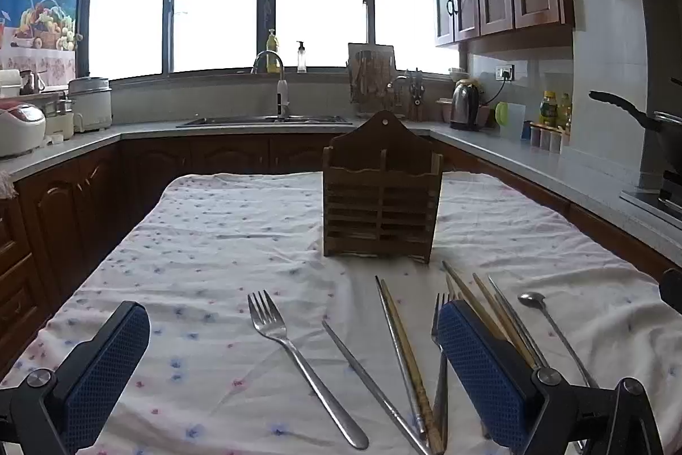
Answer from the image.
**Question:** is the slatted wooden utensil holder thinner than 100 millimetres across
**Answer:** Nope.

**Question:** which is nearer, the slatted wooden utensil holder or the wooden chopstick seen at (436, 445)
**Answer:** The wooden chopstick.

